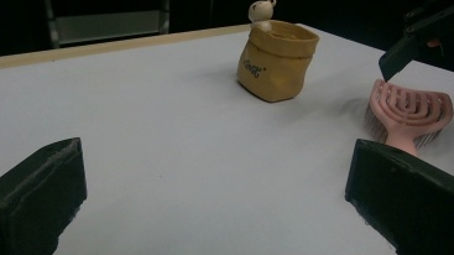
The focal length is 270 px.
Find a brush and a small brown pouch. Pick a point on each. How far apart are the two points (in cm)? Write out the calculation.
Brush: pixel (408, 114), depth ~ 27.4 cm
Small brown pouch: pixel (280, 50), depth ~ 28.8 cm
Offset across the image ~ 14.6 cm
Depth offset = 28.8 - 27.4 = 1.4 cm
Straight-line distance = sqrt(offset across the image**2 + depth offset**2) = sqrt(14.6**2 + 1.4**2) = 14.7 cm
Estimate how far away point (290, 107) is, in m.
0.33
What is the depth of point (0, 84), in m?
0.30
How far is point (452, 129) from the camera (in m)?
0.32
